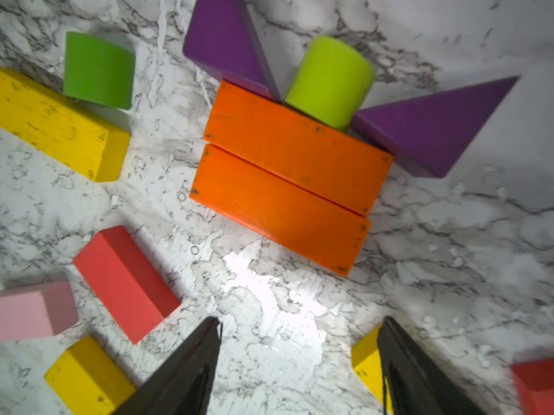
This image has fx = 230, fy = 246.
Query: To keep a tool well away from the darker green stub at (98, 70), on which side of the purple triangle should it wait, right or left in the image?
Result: right
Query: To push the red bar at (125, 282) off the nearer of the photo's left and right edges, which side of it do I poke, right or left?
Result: right
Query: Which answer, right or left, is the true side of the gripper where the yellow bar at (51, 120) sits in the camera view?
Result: left
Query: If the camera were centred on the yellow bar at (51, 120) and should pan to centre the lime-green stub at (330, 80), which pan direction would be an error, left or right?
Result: left
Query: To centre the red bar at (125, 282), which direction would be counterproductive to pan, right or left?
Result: right
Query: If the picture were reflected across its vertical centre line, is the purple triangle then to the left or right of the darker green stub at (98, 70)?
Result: left
